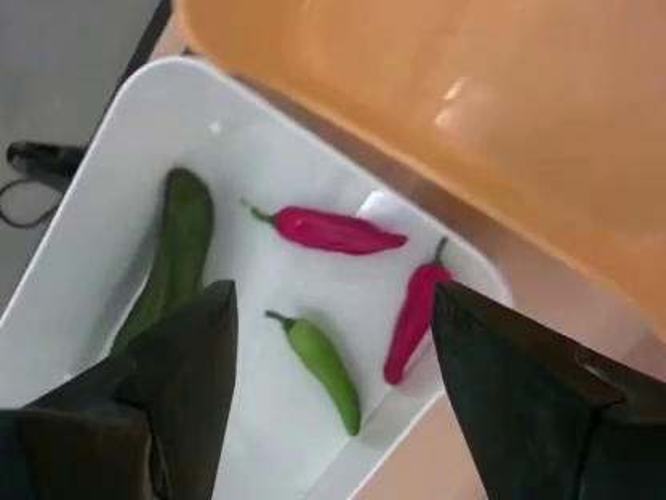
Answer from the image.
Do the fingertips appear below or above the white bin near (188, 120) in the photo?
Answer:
In the photo, the fingertips are below the white bin near (188, 120).
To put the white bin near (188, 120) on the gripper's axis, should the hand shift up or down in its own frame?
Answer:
For pointing at the white bin near (188, 120), the required vertical shift in the gripper's frame is up.
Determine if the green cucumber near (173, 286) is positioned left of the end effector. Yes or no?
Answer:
yes
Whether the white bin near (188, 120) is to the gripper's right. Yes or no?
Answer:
no
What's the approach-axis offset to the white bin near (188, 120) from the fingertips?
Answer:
The white bin near (188, 120): 10.4cm.
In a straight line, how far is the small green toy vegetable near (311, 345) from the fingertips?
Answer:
approx 11.6cm
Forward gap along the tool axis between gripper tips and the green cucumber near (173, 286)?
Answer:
I'd say 9.8cm.
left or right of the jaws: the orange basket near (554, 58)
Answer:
That's right.
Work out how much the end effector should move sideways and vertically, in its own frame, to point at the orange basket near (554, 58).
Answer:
It's 9.1cm right and 4.5cm up in the gripper's frame.
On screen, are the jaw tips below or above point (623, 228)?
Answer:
In the image, the jaw tips are below point (623, 228).
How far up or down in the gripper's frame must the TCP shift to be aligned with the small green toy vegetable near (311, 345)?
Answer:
Shift 7.1cm down.
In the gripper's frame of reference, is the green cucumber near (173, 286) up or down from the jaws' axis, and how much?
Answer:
Move the gripper 4.6cm down.
